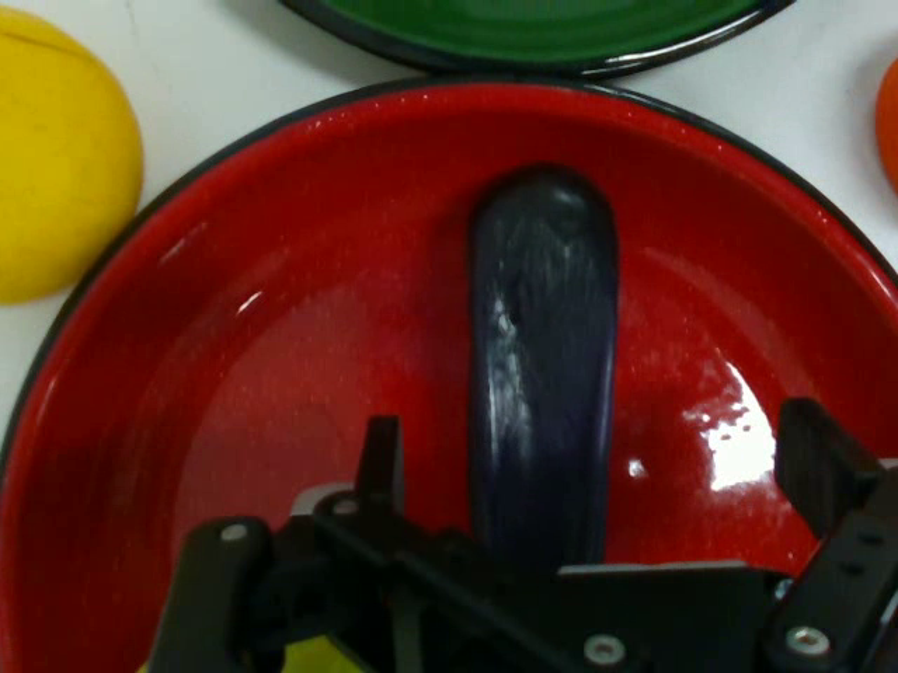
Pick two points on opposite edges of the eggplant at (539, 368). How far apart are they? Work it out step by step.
Physical size ≈ 3.4 cm
Edge pixels: (472, 368), (612, 368)
Apparent size = 612 − 472 = 140 px
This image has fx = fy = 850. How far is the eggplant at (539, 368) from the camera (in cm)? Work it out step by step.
Distance from the camera = focal length × physical size / apparent size = 850 × 3.4 / 140 = 20.6 cm
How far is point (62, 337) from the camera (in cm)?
19.9
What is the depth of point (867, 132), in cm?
23.7
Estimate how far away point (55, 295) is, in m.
0.227
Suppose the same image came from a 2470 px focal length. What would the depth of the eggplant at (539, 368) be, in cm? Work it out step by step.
Distance from the camera = focal length × physical size / apparent size = 2470 × 3.4 / 140 = 60.0 cm
